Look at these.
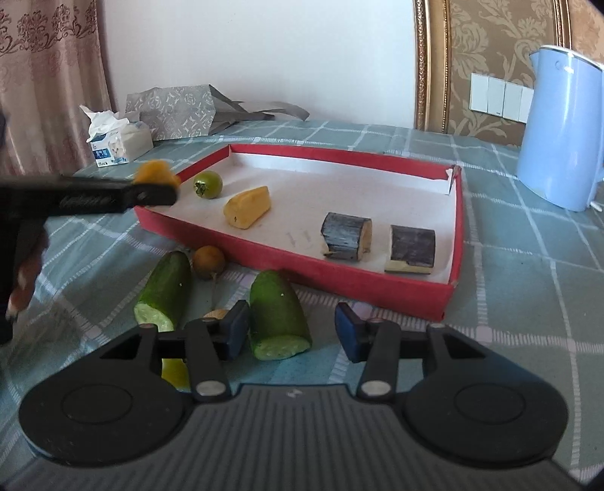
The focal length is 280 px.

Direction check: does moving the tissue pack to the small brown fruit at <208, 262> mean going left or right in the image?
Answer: right
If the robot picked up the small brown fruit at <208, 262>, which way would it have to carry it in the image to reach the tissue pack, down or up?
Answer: up
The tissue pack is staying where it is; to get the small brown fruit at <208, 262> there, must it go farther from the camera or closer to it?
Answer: farther
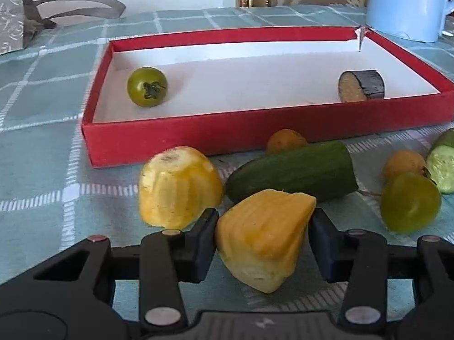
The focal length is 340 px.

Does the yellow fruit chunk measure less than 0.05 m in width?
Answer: yes
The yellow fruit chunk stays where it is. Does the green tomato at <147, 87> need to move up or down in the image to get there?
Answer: down
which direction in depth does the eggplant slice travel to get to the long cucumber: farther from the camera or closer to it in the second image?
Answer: closer
